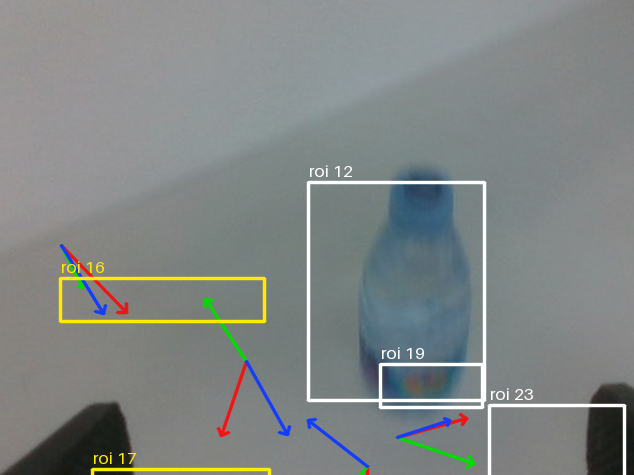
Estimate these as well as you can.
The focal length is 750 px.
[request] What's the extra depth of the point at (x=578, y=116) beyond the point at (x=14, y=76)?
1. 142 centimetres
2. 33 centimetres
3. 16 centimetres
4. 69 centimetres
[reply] 3.
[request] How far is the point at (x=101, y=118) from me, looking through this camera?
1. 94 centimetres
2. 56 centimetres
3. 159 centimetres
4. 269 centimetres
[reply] 2.
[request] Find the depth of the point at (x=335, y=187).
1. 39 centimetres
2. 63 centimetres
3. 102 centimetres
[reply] 2.
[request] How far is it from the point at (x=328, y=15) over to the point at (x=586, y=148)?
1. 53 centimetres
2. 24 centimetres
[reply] 2.
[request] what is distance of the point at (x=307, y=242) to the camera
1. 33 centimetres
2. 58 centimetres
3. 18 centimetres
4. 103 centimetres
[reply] 2.
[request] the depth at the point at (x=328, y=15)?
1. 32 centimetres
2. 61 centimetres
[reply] 2.
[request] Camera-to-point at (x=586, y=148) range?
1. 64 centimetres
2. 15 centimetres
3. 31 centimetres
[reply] 1.
